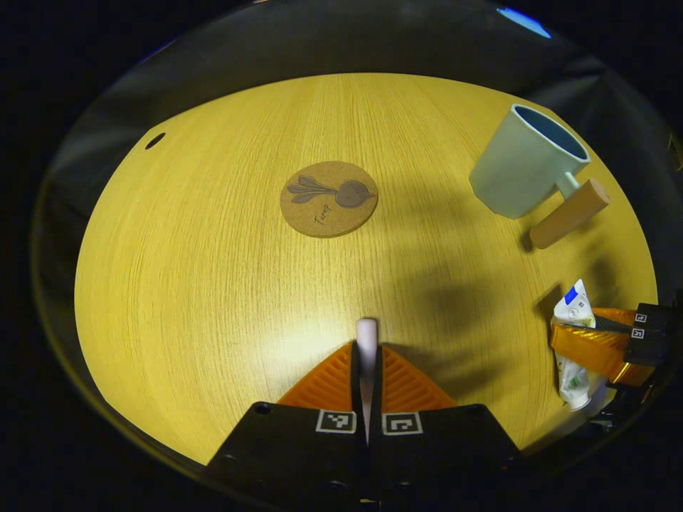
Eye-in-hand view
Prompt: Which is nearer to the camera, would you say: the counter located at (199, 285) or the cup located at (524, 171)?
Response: The cup, it seems.

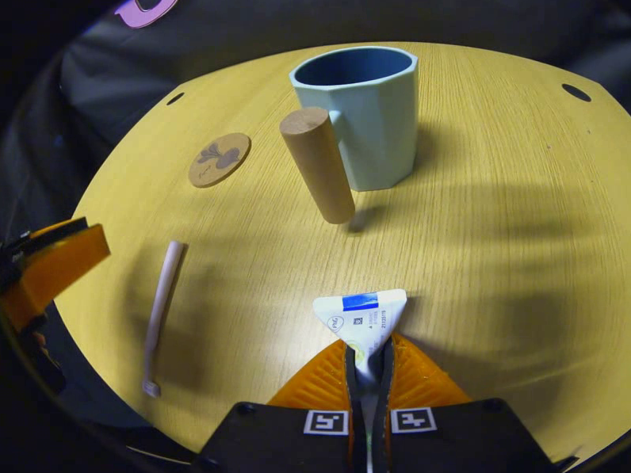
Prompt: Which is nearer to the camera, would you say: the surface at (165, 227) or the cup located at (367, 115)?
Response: The cup located at (367, 115), it seems.

